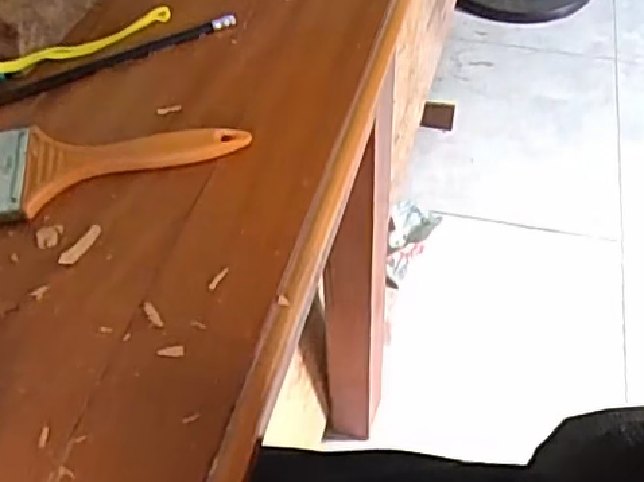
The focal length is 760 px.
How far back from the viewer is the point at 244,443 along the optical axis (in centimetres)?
36.7

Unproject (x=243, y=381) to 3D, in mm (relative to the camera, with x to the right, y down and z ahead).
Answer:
(-36, 65, 381)

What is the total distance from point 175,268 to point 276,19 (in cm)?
22.1

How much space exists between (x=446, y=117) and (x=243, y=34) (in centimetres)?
90.9

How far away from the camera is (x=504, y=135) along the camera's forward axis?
1.386 meters

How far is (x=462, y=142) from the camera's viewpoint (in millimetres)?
1375

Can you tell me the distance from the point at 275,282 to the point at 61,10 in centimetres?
25.9

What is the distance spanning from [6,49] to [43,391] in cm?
24.1

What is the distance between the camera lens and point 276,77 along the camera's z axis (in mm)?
507

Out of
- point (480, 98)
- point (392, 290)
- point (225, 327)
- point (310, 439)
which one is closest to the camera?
point (225, 327)

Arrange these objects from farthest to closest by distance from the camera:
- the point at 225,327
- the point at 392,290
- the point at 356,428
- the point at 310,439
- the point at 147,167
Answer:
the point at 392,290 > the point at 356,428 > the point at 310,439 > the point at 147,167 > the point at 225,327

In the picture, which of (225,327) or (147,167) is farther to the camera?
(147,167)

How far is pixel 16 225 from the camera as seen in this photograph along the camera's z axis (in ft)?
1.445

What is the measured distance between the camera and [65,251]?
0.428 m

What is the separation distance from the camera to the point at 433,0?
1312 millimetres

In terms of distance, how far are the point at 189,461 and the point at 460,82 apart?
1.231 metres

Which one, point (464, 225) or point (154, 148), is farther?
point (464, 225)

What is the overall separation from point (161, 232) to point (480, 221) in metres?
0.926

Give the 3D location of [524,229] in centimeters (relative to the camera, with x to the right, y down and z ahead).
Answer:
(35.4, -2.1, 129.4)

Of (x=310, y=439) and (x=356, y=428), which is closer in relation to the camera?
(x=310, y=439)

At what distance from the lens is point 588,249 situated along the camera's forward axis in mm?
1310

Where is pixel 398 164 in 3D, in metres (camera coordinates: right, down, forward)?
(0.137, -0.138, 1.332)

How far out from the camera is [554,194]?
51.94 inches
